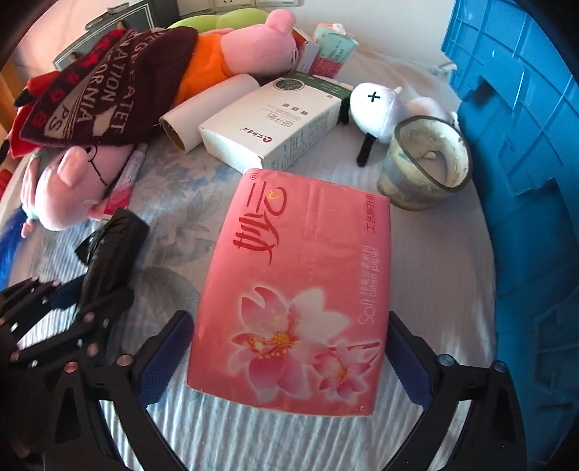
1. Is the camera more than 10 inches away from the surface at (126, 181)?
no
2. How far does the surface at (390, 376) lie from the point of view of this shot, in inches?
5 inches
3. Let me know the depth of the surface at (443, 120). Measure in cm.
15 centimeters
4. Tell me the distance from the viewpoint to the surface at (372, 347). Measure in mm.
80 millimeters
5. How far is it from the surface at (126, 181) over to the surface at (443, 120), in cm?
31 centimeters
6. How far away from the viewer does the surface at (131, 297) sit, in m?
0.14 meters
